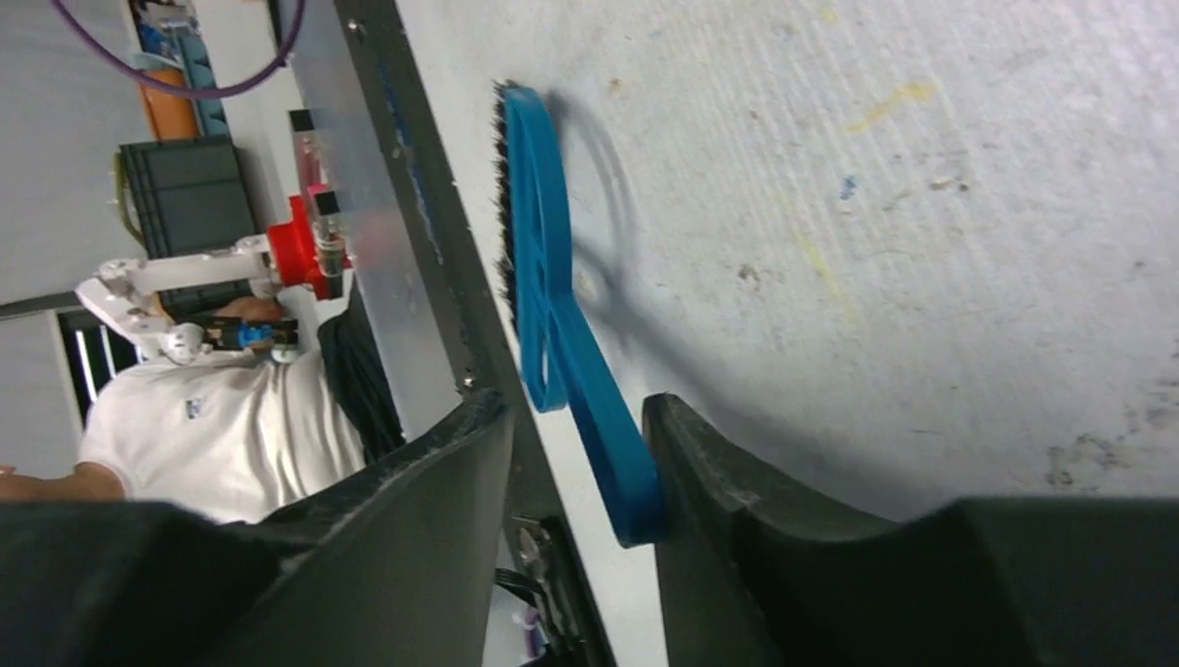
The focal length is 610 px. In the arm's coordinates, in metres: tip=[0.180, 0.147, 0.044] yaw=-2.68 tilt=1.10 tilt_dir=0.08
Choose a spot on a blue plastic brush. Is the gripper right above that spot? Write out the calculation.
Blue plastic brush: pixel (534, 250)
Where the gripper would land: (580, 403)
Offset right in the picture ≈ -0.052 m
Offset up in the picture ≈ 0.018 m
Picture right, in the arm's axes = (cos(yaw), sin(yaw)) = (cos(-2.68), sin(-2.68)) = (-0.895, -0.445)
Picture up, in the arm's axes = (-sin(yaw), cos(yaw)) = (0.445, -0.895)
Move = offset right × picture right + offset up × picture up = -0.052 × (-0.895, -0.445) + 0.018 × (0.445, -0.895) = (0.055, 0.007) m
Target = tip + move = (0.180, 0.147) + (0.055, 0.007) = (0.235, 0.154) m
Distance to move = √(0.055² + 0.007²) = 0.055 m
Lined up (within 0.02 m)? 0.055 ≥ 0.02, so no
